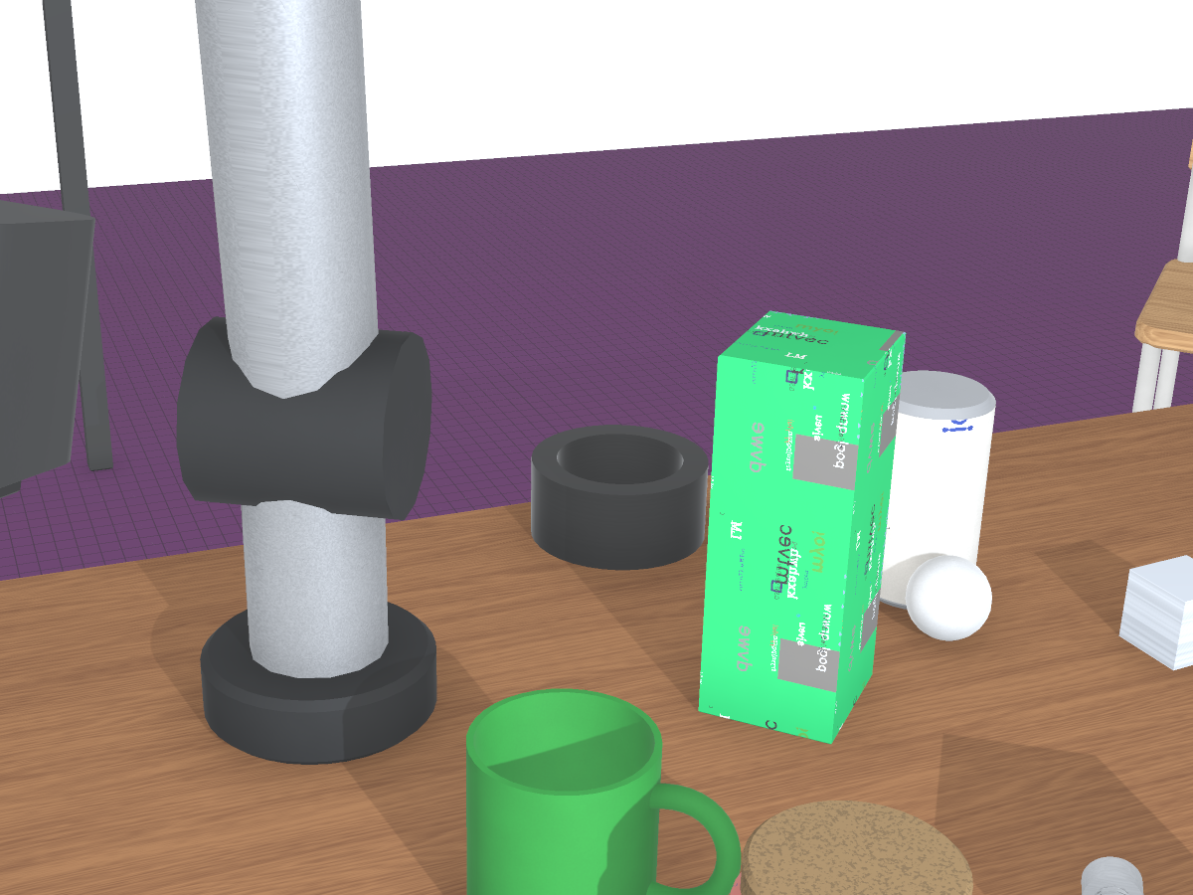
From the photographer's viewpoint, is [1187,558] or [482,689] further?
[1187,558]

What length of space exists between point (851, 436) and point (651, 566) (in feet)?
0.84

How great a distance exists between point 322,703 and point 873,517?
0.28m

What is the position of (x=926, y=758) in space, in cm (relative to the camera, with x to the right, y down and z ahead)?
(15.9, 15.0, 84.0)

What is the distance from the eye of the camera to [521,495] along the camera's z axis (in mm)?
3099

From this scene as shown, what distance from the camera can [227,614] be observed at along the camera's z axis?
0.95 m

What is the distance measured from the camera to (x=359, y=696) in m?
0.81

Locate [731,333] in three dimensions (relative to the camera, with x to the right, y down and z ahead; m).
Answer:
(0.304, -0.257, 3.931)

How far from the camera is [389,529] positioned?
3.468 feet

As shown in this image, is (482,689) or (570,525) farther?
(570,525)

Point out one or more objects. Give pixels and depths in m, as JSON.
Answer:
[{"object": "box", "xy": [798, 521], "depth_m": 0.812}, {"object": "ball", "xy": [948, 598], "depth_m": 0.921}]

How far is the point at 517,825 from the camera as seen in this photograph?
2.196 ft

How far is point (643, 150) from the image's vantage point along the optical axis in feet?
18.16

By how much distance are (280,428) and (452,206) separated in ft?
13.65

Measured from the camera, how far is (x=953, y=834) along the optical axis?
783mm

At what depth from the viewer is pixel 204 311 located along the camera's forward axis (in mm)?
3981

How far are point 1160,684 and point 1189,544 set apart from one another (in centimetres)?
18.2

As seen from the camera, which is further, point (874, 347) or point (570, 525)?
point (570, 525)
